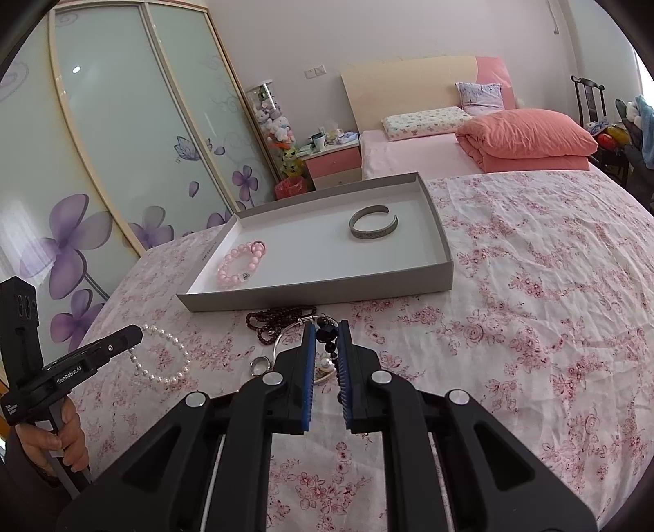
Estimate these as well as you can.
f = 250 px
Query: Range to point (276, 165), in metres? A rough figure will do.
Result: 2.29 metres
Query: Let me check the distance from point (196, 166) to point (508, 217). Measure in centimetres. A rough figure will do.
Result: 161 centimetres
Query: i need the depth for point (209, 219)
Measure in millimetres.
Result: 1444 millimetres
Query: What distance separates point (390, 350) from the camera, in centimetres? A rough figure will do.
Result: 19 centimetres
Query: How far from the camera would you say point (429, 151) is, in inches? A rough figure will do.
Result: 50 inches
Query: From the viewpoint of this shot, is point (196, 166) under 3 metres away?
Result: yes
